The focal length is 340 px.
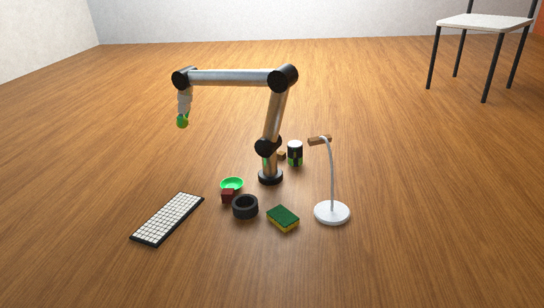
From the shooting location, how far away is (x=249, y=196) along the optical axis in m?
1.359

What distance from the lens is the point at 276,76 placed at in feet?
4.007

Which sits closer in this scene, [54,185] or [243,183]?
[243,183]

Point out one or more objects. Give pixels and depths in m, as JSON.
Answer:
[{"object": "keyboard", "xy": [167, 219], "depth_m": 1.307}, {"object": "cube", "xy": [228, 195], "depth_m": 1.377}, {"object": "can", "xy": [295, 153], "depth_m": 1.578}, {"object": "sponge", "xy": [282, 218], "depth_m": 1.260}]

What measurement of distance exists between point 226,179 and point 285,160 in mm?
327

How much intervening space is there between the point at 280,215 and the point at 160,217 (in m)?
0.471

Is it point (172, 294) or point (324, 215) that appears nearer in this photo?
point (172, 294)

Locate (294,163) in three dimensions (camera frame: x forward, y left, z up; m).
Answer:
(1.608, -0.106, -0.047)

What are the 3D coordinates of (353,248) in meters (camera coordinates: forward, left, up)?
(1.152, -0.280, -0.324)

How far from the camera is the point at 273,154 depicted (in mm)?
1445

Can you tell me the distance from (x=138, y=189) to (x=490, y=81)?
2.124 m

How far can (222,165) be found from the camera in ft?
5.452

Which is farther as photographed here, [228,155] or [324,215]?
[228,155]

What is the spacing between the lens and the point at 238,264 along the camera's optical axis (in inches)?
43.98

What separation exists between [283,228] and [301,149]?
18.39 inches

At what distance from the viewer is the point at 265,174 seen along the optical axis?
1496 mm

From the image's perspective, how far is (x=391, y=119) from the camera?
201.8cm

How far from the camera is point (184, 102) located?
153.1cm
